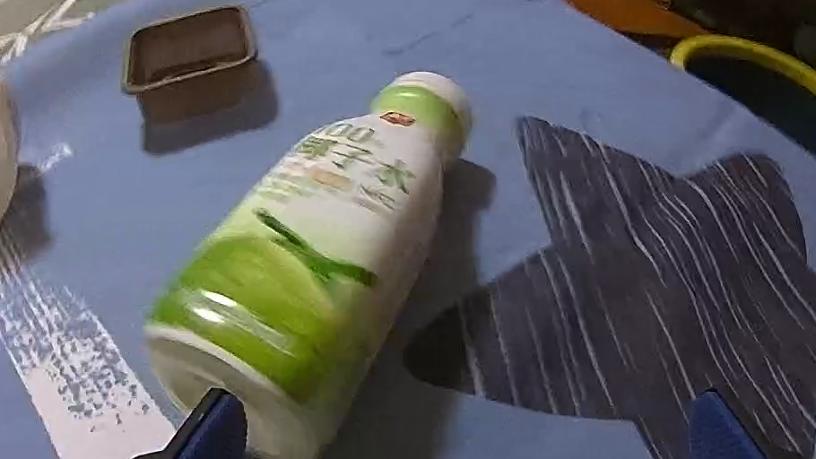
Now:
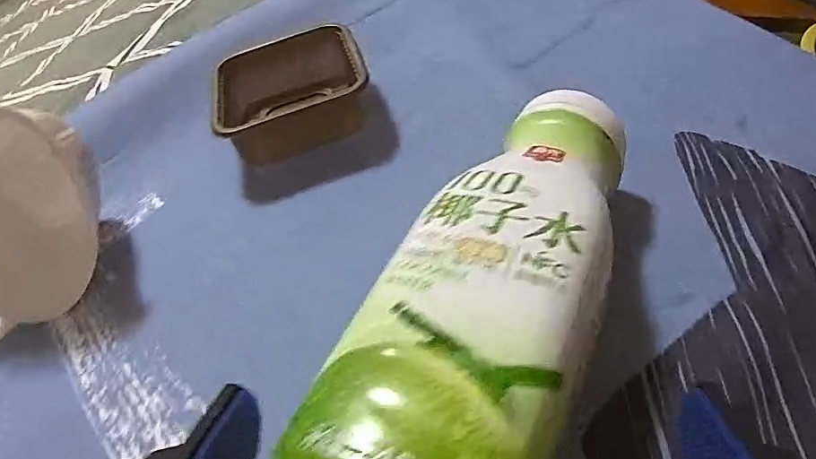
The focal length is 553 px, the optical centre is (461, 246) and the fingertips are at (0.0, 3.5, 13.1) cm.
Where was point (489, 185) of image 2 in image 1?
[346, 134]
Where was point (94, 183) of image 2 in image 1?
[17, 129]
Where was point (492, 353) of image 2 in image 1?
[324, 251]
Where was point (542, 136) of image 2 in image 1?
[398, 105]
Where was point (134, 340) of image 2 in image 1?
[40, 264]
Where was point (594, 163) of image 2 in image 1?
[438, 131]
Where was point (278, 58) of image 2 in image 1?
[183, 32]
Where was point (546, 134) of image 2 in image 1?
[402, 104]
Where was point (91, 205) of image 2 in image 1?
[13, 148]
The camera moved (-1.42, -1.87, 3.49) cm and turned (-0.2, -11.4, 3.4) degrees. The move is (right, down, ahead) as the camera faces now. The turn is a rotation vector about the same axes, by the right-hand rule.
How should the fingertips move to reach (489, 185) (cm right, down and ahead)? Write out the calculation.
In image 1: (346, 134)
Lens distortion: too large to triangulate
Estimated depth ≈ 13.7 cm
Right of the camera = (x − centre x) × depth / focal length = (489 − 461) × 13.7 / 553 = 0.7 cm
Down from the camera = (y − centre y) × depth / focal length = (185 − 246) × 13.7 / 553 = -1.5 cm
Offset = (right, down, depth) − fingertips = (0.7, -1.5, 13.7) − (0.0, 3.5, 13.1) = (0.7, -5.0, 0.6) cm
Between the fingers? no
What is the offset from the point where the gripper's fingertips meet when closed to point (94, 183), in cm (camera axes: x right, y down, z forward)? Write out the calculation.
In image 1: (17, 129)
Lens distortion: too large to triangulate
Estimated depth ≈ 18.7 cm
Right of the camera ≈ -14.9 cm
Down from the camera ≈ -2.5 cm
Offset = (right, down, depth) − fingertips = (-14.9, -2.5, 18.7) − (0.0, 3.5, 13.1) = (-14.9, -6.0, 5.6) cm
Between the fingers? no
